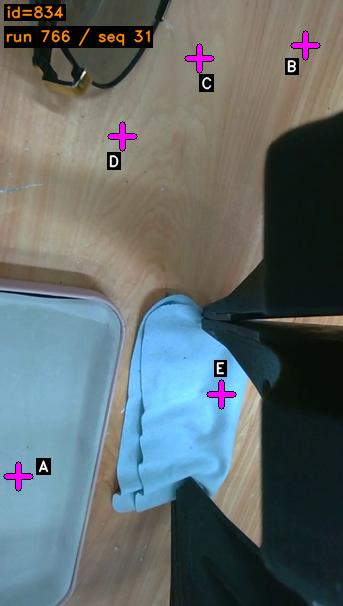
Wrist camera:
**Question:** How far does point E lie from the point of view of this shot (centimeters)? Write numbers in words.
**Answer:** seventeen centimetres

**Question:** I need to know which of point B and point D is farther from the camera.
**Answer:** point B

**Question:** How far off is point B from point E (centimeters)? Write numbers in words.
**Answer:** seventeen centimetres

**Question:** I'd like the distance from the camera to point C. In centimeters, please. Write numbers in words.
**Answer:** eleven centimetres

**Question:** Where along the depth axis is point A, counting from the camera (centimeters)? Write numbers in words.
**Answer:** thirteen centimetres

